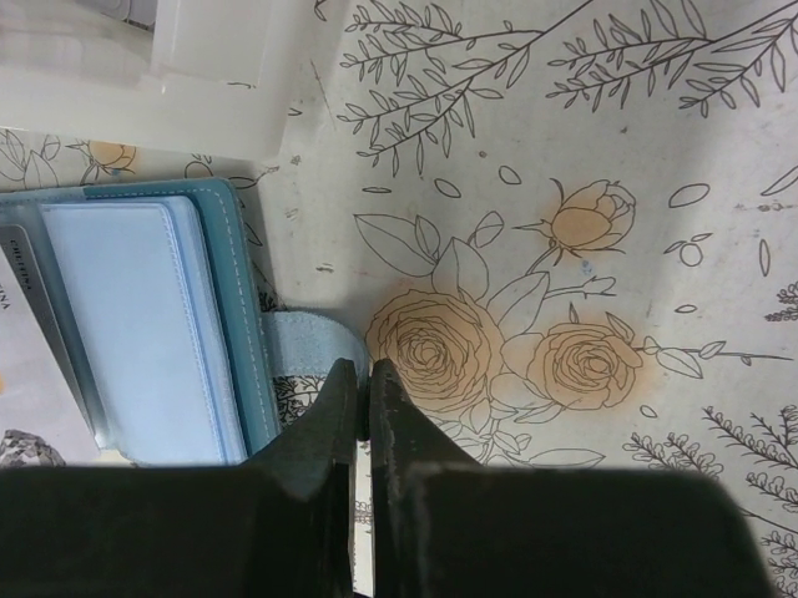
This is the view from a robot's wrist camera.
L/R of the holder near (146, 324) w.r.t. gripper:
Left
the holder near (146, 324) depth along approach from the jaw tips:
2.3cm
